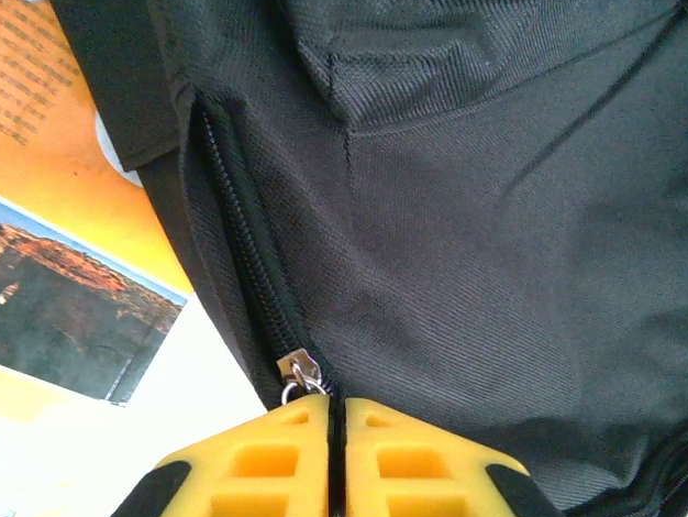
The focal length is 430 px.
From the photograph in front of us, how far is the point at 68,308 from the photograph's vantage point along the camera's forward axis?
16.3 cm

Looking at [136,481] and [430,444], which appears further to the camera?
[136,481]

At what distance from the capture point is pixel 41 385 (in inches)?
6.25

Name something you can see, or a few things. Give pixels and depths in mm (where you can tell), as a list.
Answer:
- black toothed zipper track [237,237]
- glossy orange book [78,182]: 164 mm

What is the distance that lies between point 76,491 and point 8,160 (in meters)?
0.131

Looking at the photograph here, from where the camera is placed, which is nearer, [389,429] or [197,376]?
[389,429]

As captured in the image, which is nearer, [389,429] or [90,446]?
[389,429]

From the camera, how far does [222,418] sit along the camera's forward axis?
0.199 metres

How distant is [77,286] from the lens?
16.4 centimetres

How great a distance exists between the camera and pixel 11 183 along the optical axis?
0.501 ft

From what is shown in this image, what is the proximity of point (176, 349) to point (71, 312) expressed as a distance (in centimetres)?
4.4

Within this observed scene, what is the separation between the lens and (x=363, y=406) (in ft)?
0.276

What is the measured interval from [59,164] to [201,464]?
0.146 m

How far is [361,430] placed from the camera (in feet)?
0.244

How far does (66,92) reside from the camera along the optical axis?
6.32 inches

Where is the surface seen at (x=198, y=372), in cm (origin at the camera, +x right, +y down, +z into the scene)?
(-6.6, 5.1, 19.3)

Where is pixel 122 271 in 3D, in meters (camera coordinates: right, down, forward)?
(-0.090, 0.005, 0.172)

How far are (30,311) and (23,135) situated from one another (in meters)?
0.065
